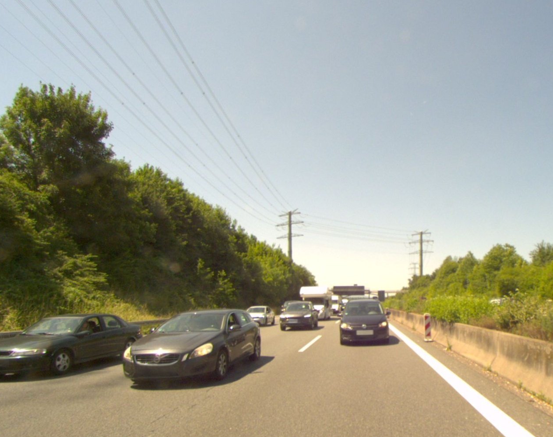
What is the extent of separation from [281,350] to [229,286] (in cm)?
3769

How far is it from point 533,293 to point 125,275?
54.1 m

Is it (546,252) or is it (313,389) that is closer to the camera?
(313,389)

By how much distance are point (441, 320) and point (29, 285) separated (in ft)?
73.0

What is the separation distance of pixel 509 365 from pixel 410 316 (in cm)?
1610

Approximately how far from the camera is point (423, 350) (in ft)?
38.8

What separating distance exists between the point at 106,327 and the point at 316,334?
1004 centimetres

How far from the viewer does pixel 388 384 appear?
7084 millimetres

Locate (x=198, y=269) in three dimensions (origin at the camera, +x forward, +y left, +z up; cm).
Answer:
(5207, 904, -659)

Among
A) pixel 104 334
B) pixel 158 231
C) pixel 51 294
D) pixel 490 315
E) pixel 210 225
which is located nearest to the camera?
pixel 490 315

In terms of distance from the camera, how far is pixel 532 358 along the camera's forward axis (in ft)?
17.6

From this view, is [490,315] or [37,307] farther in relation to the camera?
[37,307]

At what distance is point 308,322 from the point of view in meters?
21.9

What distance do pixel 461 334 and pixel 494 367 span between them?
10.1 ft

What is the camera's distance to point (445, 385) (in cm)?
669

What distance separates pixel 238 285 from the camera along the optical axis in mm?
59151

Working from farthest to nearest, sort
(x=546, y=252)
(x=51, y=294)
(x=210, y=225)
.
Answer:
1. (x=546, y=252)
2. (x=210, y=225)
3. (x=51, y=294)

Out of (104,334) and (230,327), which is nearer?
(230,327)

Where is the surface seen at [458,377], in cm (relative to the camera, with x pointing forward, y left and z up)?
(730, -376, -323)

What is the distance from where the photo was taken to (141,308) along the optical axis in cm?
3039

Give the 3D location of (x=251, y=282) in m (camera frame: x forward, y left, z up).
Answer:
(59.57, 3.17, -9.34)

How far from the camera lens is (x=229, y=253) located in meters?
55.6

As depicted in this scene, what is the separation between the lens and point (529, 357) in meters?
5.49
